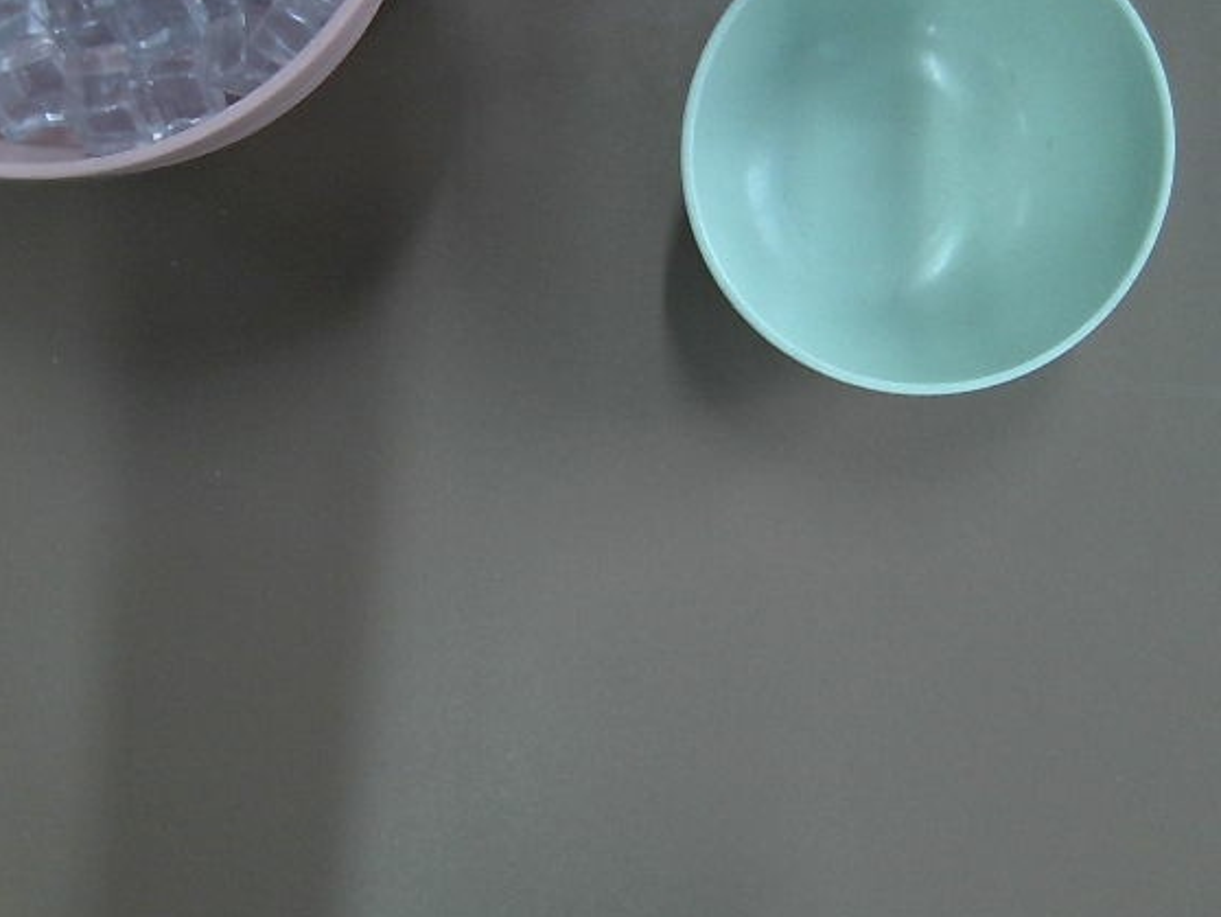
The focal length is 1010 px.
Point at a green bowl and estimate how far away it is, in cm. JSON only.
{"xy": [926, 136], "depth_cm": 32.8}
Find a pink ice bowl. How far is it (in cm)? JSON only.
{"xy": [108, 5], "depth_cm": 28.0}
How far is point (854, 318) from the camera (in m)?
0.321
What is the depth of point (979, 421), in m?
0.337
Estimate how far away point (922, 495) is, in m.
0.339
